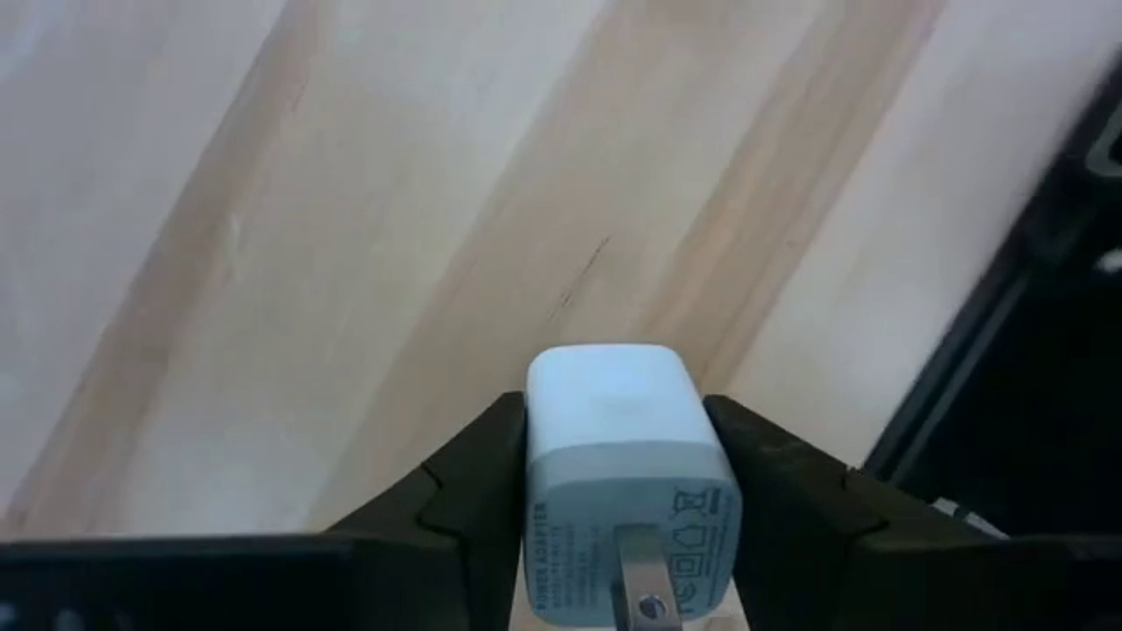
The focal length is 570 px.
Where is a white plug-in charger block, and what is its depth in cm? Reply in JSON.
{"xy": [624, 454], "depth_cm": 7.9}
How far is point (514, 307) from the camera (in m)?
0.120
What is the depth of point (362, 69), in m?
0.099
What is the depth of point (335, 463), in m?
0.116
